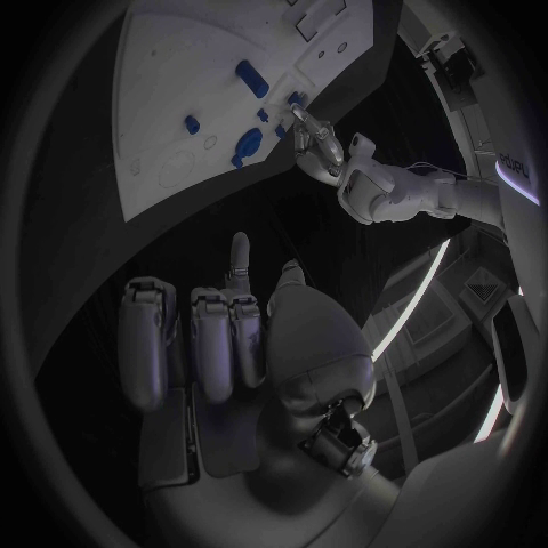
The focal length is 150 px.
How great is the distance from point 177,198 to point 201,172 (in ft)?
0.208

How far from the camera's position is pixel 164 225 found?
11.35 inches

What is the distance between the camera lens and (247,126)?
0.223m

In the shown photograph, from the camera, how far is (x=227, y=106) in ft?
0.491

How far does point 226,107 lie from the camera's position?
0.151m

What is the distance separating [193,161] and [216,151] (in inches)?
1.79

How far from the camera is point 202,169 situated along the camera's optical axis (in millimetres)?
238

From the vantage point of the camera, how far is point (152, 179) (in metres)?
0.158

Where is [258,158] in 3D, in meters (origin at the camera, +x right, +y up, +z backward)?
(-0.034, 0.257, -0.380)

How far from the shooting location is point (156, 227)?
0.880 feet

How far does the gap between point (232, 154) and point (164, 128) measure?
7.31 inches

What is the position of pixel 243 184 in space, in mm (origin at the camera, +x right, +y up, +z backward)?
(-92, 241, -479)

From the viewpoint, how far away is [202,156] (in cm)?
21.1

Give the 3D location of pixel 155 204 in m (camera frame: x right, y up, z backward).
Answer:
(-0.203, 0.097, -0.215)

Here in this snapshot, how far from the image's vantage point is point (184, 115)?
11.0 cm
